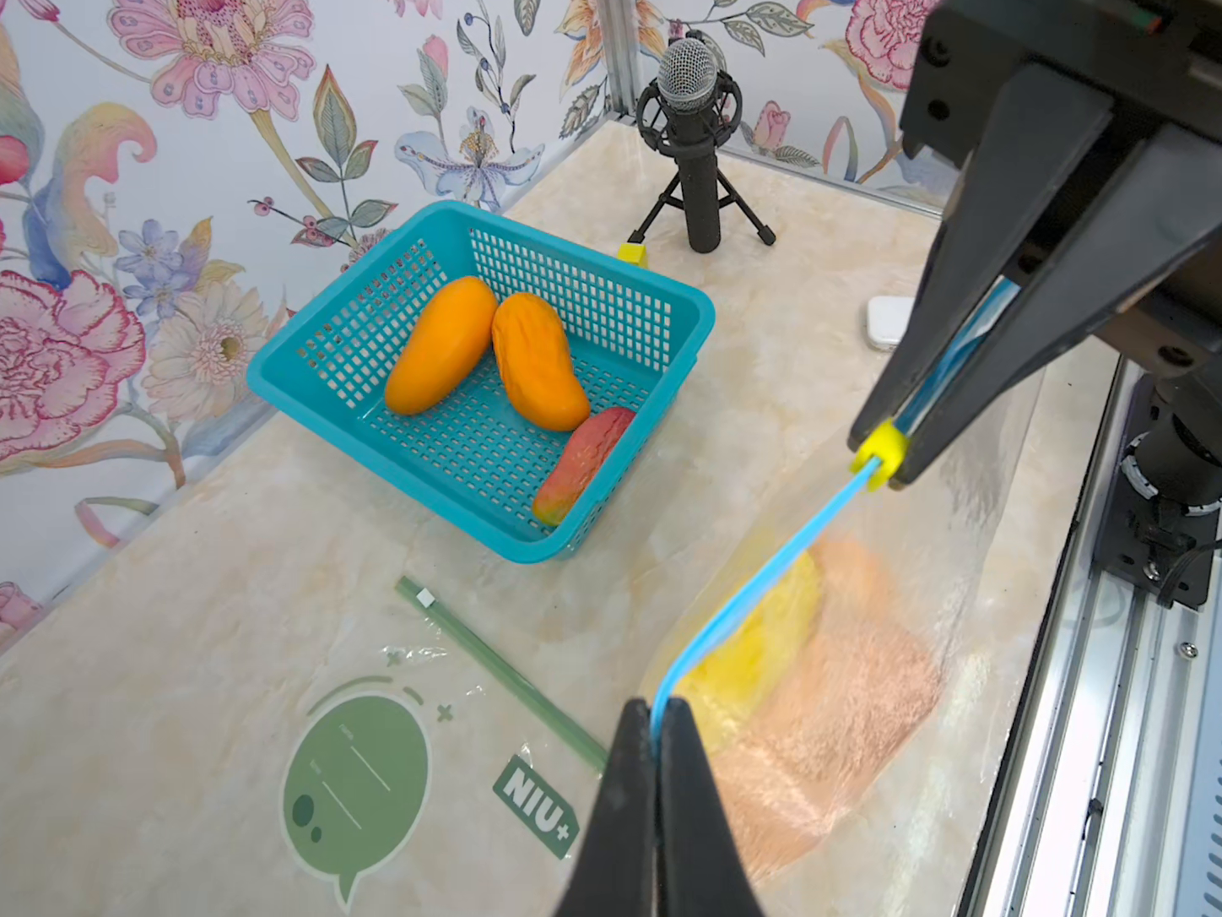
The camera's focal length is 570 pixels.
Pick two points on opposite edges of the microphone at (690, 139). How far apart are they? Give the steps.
Real size ≈ 22.1 cm
Edge pixels: (678, 41), (704, 252)
Size in the image = √((704 − 678)² + (252 − 41)²) = 213 px
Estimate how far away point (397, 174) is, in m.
0.654
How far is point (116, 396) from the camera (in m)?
0.501
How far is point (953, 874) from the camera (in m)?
0.347
